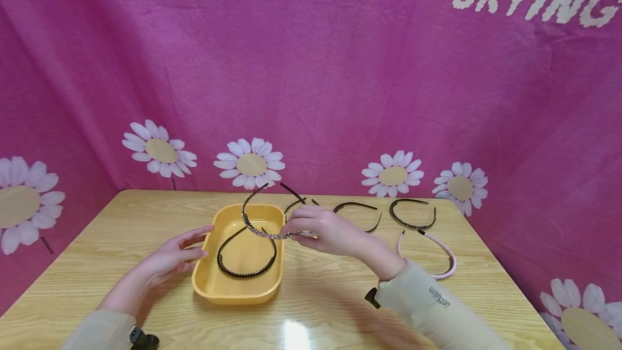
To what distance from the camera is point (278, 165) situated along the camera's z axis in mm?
664

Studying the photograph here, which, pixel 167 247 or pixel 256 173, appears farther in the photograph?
pixel 256 173

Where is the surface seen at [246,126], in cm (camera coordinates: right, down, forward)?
(-14.5, -13.0, 58.3)

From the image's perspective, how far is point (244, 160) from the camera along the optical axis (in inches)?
25.51

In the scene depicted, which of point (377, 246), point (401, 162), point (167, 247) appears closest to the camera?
point (377, 246)

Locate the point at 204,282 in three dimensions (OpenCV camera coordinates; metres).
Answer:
(-0.204, 0.236, 0.482)

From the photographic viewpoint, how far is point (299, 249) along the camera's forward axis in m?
0.567

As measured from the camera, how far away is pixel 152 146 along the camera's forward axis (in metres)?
0.607

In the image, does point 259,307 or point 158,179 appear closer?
point 259,307

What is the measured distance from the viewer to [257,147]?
0.628m

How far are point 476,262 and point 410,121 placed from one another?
0.407 m

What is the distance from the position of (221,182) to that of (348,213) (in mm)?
368

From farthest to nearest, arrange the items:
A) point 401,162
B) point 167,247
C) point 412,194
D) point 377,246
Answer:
point 412,194 > point 401,162 > point 167,247 > point 377,246

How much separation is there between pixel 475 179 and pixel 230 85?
67.5 cm

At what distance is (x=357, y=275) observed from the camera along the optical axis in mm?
526

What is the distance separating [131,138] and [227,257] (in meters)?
0.393

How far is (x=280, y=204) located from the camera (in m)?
0.697

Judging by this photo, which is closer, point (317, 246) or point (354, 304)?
point (317, 246)

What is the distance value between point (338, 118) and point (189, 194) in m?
0.481

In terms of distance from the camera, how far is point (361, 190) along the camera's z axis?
28.91 inches

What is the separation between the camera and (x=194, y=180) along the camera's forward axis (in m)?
0.680

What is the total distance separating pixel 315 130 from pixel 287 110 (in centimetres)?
8.8

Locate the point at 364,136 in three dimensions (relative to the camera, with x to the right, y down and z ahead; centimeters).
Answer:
(14.2, -10.8, 60.7)
